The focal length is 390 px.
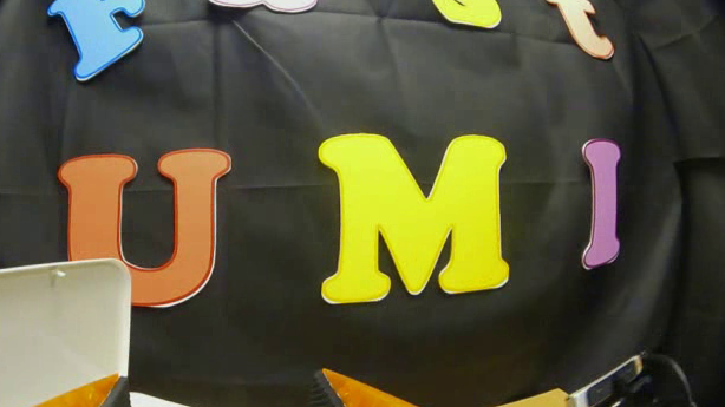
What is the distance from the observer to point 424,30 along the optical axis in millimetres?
685

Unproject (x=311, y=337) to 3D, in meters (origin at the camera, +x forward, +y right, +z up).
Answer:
(0.553, -0.069, -0.237)

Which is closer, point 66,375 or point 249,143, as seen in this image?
point 66,375

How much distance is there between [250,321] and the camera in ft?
1.751

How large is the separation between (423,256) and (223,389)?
40.6cm

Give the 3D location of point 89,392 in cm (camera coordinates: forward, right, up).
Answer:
(9.2, -9.0, -7.8)

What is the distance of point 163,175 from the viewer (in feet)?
1.756

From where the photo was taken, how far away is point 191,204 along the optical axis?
53.7 centimetres

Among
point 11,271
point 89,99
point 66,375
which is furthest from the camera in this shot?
point 89,99

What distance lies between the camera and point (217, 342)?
1.697 ft

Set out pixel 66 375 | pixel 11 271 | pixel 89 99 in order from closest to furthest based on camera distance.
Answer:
pixel 11 271 < pixel 66 375 < pixel 89 99

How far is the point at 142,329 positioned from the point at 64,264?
1.137 feet

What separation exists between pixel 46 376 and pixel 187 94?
54.0 centimetres

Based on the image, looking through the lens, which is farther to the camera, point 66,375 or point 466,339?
point 466,339

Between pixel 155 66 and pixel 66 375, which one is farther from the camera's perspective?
pixel 155 66

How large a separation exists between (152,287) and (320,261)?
267 millimetres

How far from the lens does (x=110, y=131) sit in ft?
1.723

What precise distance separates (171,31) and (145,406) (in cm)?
69.5

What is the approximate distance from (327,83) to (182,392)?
645 mm

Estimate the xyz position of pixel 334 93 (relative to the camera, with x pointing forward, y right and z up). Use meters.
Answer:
(0.620, -0.038, 0.210)

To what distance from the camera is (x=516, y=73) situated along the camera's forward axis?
71.9 cm

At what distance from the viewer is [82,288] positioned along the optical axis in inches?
9.18

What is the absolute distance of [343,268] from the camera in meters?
0.572
